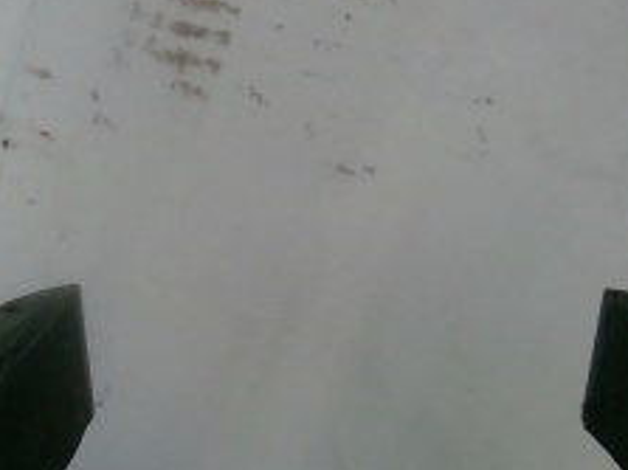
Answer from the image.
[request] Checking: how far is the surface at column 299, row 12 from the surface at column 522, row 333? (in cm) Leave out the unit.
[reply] 15.7
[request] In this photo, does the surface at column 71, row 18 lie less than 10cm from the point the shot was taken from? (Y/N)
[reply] N.
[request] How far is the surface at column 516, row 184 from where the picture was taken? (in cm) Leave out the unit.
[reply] 24.9
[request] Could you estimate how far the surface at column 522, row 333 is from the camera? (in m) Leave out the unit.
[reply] 0.256
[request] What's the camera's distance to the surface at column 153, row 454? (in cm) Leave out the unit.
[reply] 25.9
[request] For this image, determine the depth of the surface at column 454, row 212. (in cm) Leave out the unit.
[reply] 25.0
